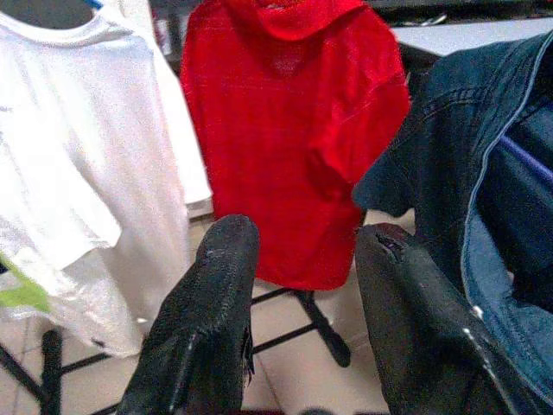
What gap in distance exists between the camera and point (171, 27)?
0.904 m

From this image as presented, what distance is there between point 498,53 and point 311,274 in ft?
2.240

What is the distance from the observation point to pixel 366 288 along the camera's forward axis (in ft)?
0.290

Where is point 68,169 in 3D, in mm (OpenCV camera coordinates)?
(-255, -47, 423)

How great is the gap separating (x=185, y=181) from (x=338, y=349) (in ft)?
1.964

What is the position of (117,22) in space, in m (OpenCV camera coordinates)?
(-0.169, -0.193, 0.366)

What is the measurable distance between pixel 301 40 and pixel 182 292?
0.510 m

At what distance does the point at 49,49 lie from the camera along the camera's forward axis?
40.4cm

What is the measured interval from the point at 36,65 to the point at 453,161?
47.5 cm

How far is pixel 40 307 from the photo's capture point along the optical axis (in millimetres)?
569

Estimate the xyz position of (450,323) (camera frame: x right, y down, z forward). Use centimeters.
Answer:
(2.9, 2.0, 6.0)

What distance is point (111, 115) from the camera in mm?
442

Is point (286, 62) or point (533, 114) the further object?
point (286, 62)

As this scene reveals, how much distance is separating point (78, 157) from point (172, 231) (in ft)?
0.559

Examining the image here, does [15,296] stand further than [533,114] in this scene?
Yes

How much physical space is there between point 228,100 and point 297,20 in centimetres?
17.9

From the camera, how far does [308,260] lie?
860mm

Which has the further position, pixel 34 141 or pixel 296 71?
pixel 296 71

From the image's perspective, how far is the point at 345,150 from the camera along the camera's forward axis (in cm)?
57.4

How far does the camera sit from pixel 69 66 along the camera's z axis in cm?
41.0

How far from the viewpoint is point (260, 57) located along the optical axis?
0.543m

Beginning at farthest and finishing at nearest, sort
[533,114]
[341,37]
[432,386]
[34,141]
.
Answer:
[341,37] > [34,141] > [533,114] > [432,386]

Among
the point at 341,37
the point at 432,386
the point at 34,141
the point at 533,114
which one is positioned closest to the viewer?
the point at 432,386
